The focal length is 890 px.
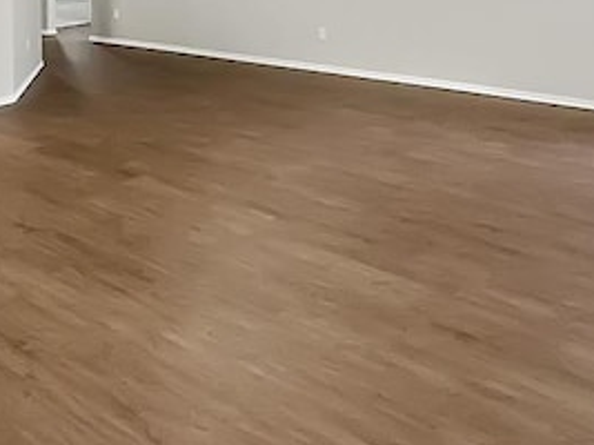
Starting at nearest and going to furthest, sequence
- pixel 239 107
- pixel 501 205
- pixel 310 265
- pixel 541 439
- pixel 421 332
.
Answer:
1. pixel 541 439
2. pixel 421 332
3. pixel 310 265
4. pixel 501 205
5. pixel 239 107

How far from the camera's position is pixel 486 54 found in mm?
8133

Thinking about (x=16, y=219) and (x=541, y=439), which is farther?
(x=16, y=219)

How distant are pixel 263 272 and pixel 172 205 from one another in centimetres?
103

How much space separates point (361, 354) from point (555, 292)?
3.46 feet

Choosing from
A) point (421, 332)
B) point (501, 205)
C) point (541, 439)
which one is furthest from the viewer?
point (501, 205)

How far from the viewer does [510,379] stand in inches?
119

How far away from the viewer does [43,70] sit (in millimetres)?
9038

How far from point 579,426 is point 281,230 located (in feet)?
6.39

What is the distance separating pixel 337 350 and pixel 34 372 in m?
1.03

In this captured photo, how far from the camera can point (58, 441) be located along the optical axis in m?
2.47

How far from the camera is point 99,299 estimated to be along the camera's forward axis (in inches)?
136

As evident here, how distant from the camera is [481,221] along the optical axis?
15.4 ft

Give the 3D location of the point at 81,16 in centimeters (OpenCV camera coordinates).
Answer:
(-363, -347, 1450)

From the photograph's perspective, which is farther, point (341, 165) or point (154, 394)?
point (341, 165)

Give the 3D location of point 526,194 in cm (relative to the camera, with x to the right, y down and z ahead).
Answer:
(125, -17, 520)

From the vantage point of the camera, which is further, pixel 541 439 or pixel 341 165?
pixel 341 165

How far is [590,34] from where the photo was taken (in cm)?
749

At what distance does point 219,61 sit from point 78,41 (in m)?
2.61

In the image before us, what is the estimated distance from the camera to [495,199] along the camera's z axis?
200 inches

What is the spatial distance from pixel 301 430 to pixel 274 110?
498 cm

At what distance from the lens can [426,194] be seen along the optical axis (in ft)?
16.8

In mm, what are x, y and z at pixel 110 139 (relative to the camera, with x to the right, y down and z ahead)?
(-1312, -584, 6135)
